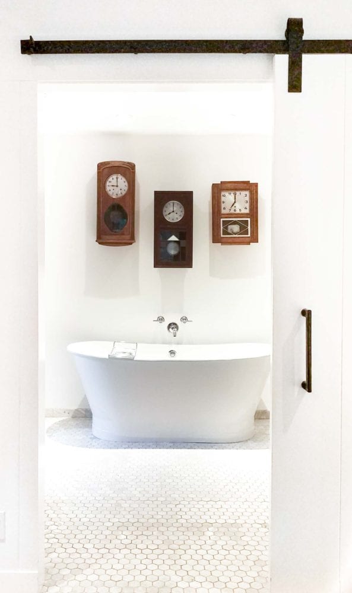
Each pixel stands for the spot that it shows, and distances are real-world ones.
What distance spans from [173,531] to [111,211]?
2.53m

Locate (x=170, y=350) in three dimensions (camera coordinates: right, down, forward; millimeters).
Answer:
(-48, 479, 3848)

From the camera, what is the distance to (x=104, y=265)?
13.0 feet

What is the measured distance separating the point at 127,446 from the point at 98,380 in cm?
56

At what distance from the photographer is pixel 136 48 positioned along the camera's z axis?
1586mm

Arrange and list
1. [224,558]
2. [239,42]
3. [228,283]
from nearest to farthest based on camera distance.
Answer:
[239,42]
[224,558]
[228,283]

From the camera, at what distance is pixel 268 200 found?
392 centimetres

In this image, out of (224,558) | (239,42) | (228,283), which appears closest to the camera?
(239,42)

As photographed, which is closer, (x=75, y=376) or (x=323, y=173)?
(x=323, y=173)

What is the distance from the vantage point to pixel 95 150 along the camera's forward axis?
13.0ft

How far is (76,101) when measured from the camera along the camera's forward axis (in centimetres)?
320

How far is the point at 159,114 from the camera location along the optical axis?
344 cm

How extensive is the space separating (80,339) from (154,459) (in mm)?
1392

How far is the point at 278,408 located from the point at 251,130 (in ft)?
9.67

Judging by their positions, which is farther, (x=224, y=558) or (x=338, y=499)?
(x=224, y=558)

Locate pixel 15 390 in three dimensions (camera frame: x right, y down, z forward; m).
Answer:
(-0.62, 0.36, 1.67)

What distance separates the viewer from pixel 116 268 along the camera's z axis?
3945mm

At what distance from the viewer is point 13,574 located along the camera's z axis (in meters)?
1.64

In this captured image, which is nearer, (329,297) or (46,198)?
(329,297)

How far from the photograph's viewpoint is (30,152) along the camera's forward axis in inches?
64.4

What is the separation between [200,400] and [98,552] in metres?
1.42

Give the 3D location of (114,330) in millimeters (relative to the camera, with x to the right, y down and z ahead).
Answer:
(-566, 307, 3953)

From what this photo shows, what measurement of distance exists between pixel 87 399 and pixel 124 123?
7.91 feet
